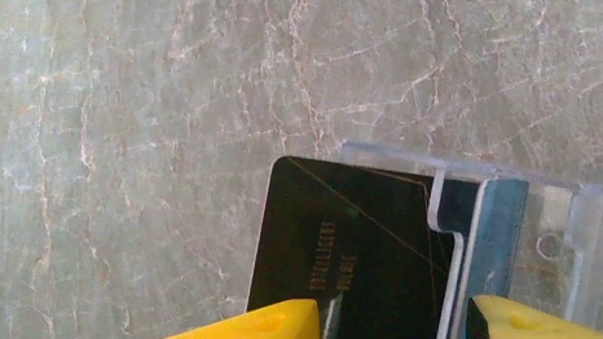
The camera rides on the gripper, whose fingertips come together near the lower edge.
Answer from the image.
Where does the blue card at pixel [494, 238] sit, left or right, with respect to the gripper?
right
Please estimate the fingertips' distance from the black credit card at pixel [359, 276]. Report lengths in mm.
18
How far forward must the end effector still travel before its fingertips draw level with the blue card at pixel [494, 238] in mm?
30
